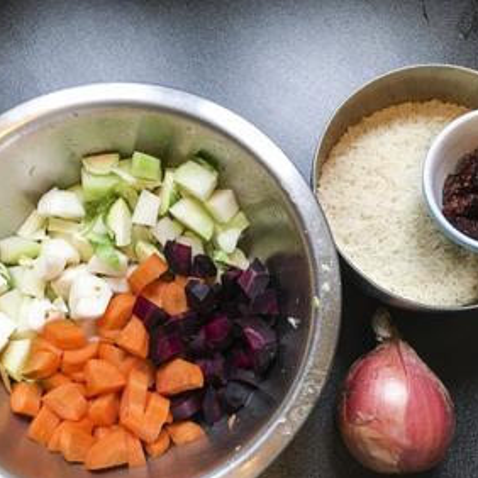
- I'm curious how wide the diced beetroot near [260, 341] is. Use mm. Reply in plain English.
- The diced beetroot near [260, 341] is approximately 17 millimeters in width.
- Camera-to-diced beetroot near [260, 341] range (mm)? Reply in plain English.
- The depth of the diced beetroot near [260, 341] is 736 millimeters.
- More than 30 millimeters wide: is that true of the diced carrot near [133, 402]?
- No
